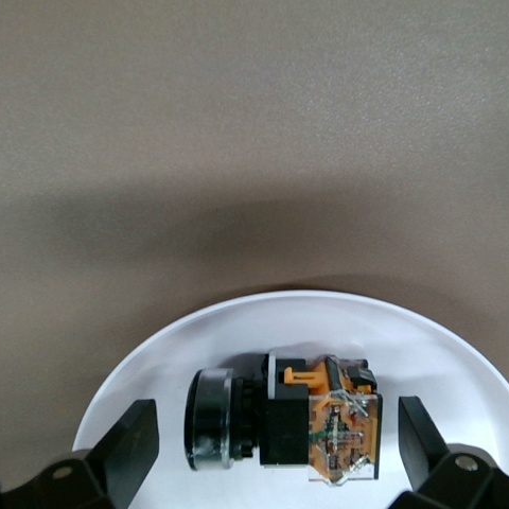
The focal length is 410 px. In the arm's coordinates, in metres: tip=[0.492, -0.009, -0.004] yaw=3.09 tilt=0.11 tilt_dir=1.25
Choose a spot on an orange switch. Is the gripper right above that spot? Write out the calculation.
Orange switch: at (286, 419)
Where the gripper would land: (277, 405)
Error right in the image ≈ 0.006 m
Error up in the image ≈ 0.012 m (measured in the arm's xy plane; from this camera angle, the point appears below the landing spot)
Image right, in the arm's axes = (cos(yaw), sin(yaw)) = (cos(3.09), sin(3.09)) = (-0.999, 0.052)
Image up, in the arm's axes = (-sin(yaw), cos(yaw)) = (-0.052, -0.999)
Move = error right × image right + error up × image up = 0.006 × (-0.999, 0.052) + 0.012 × (-0.052, -0.999) = (-0.007, -0.012) m
Target = tip + move = (0.492, -0.009) + (-0.007, -0.012) = (0.485, -0.021) m
Distance to move = √((-0.007)² + (-0.012)²) = 0.014 m
Lined up (within 0.02 m)? 0.014 < 0.02, so yes
